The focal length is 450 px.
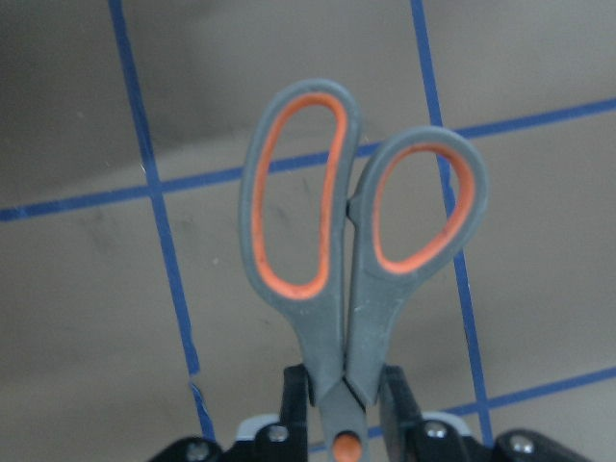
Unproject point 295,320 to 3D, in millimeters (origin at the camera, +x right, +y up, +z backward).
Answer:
(-5, -28, -142)

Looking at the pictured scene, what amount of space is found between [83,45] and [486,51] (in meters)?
0.324

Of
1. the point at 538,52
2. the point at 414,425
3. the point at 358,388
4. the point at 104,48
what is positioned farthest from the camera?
the point at 538,52

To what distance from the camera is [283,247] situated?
36.8cm

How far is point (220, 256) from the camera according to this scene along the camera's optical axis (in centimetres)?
36.4

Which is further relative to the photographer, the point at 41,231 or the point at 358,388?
the point at 41,231

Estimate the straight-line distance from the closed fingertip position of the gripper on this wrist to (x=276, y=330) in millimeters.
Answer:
217

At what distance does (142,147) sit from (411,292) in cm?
28.0

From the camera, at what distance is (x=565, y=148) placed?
1.263 feet

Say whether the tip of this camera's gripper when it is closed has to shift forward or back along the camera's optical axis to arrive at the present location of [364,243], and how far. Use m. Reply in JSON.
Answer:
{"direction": "back", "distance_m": 0.020}

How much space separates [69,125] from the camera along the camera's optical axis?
0.346m

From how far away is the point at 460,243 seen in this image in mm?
143

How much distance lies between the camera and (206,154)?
0.358 meters

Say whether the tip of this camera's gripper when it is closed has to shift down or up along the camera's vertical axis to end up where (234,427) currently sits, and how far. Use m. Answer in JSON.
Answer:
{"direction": "down", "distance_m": 0.106}

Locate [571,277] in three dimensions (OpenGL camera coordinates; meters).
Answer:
(0.231, -0.040, -0.393)

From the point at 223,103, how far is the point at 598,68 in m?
0.321

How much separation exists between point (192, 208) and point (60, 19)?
0.574 ft

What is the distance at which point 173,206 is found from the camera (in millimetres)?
358

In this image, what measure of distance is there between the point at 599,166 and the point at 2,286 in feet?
1.659

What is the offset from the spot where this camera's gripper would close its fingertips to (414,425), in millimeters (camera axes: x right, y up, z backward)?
(15, 7, 43)

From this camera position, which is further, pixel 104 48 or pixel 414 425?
pixel 104 48

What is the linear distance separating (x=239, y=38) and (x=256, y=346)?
0.250 metres

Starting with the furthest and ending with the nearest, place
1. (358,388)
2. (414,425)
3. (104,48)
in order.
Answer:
(104,48) > (358,388) > (414,425)

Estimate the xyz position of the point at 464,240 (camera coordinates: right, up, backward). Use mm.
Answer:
(50, -2, -143)

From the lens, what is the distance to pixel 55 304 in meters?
0.354

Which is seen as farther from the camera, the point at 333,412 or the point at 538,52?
the point at 538,52

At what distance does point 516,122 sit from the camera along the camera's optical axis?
1.245 feet
